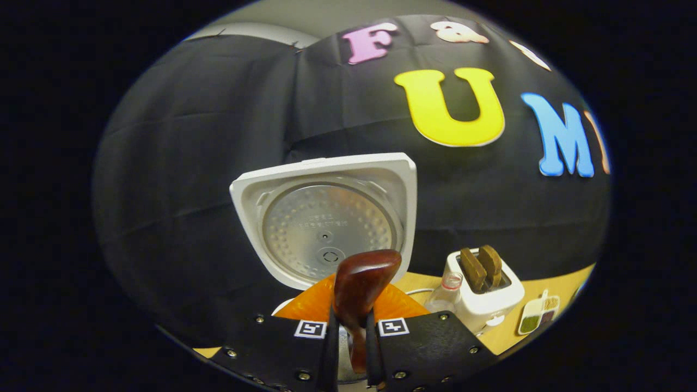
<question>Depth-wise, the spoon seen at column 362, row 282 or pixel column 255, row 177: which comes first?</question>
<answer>The spoon seen at column 362, row 282</answer>
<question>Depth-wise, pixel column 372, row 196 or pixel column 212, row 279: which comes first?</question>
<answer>Pixel column 372, row 196</answer>
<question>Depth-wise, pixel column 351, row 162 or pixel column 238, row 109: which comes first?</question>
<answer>Pixel column 351, row 162</answer>
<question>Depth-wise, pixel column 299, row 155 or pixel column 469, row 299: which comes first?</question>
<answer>Pixel column 469, row 299</answer>
